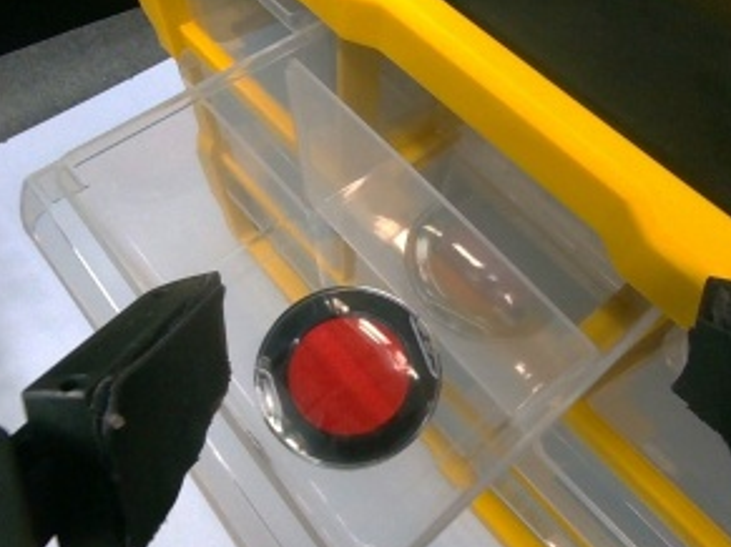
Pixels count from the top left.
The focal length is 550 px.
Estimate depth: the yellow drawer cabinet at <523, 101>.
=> Approximately 4.7 in.
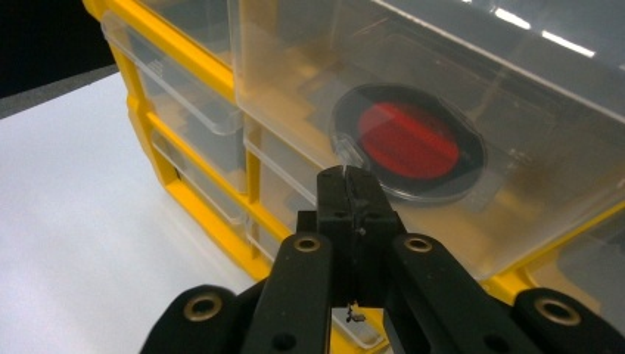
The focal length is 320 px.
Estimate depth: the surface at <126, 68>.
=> Approximately 8.8 in.
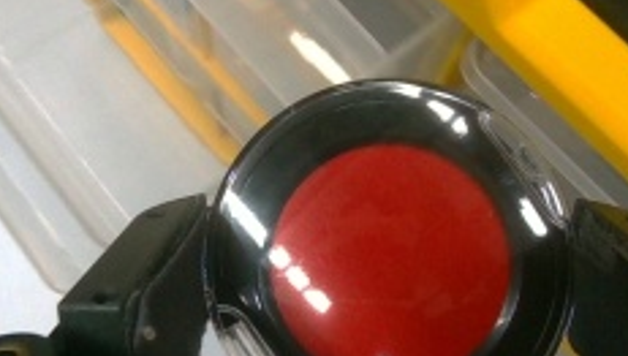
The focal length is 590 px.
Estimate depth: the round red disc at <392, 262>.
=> Approximately 3.2 in.
